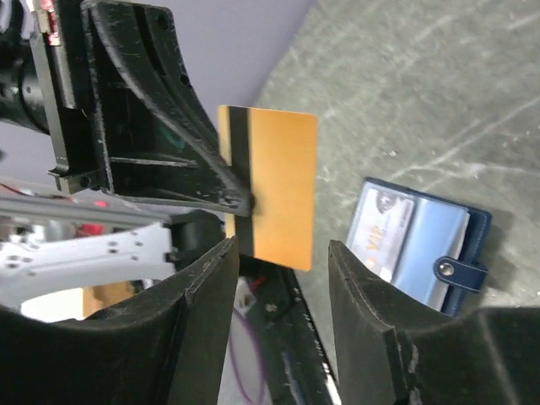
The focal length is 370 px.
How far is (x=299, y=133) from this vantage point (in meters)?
0.174

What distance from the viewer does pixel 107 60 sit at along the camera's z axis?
18.7 cm

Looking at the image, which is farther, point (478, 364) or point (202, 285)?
point (202, 285)

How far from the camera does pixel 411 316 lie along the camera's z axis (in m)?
0.070

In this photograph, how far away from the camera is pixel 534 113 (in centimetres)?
28.4

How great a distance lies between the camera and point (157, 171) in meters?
0.217

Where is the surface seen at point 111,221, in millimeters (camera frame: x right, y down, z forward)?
(-294, 35, 706)

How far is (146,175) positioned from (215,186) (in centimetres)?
4.7

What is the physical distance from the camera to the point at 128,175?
0.707 ft

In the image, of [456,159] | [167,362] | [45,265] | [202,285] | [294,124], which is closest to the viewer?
[167,362]

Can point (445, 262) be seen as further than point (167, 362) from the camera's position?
Yes

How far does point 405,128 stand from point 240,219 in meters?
0.259

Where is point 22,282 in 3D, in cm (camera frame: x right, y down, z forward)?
(-27.4, 8.8, 42.4)

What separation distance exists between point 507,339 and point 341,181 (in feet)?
1.427

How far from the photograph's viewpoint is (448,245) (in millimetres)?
296

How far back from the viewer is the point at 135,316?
0.072 meters

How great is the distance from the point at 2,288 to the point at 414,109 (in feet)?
1.604

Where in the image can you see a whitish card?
[382, 223]
